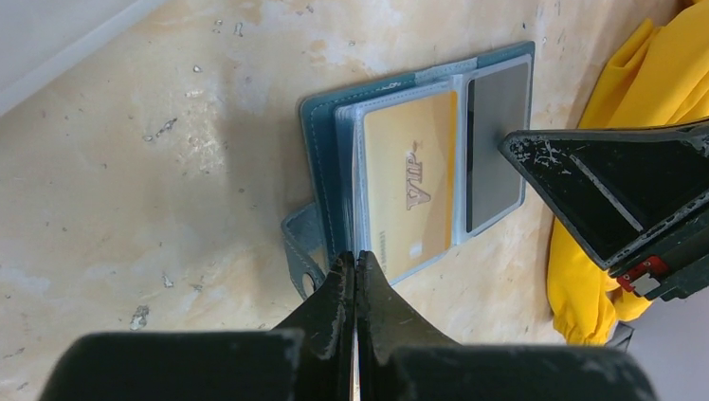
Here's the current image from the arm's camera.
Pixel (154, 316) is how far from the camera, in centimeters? 14.0 cm
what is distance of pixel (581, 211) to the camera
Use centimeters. 19.3 cm
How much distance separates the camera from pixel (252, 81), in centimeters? 14.0 cm
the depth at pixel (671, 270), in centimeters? 16.5 cm
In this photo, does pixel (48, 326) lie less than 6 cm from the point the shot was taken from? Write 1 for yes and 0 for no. 0
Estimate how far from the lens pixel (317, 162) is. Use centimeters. 16.2 cm
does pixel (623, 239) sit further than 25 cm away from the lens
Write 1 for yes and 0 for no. 0
